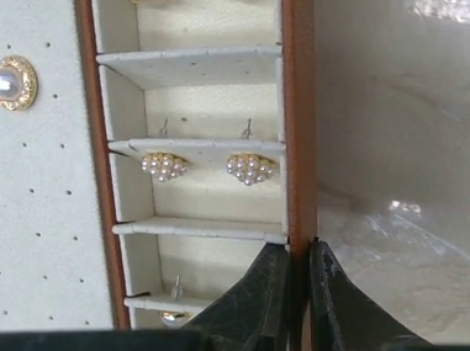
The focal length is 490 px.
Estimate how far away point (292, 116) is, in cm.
12.7
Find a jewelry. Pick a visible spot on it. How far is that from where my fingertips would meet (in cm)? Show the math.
Where the fingertips would meet: at (298, 250), depth ≈ 14.9 cm
Jewelry: at (12, 80), depth ≈ 14.0 cm
Forward = object depth − fingertip depth = 14.0 − 14.9 = -0.9 cm
Right of the fingertips ≈ -8.3 cm
Down from the fingertips ≈ -5.1 cm
Straight-line distance = √(forward² + right² + down²) = √((-0.9)² + (-8.3)² + (-5.1)²) = 9.8 cm
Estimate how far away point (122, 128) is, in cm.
14.7
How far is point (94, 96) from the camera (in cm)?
13.9
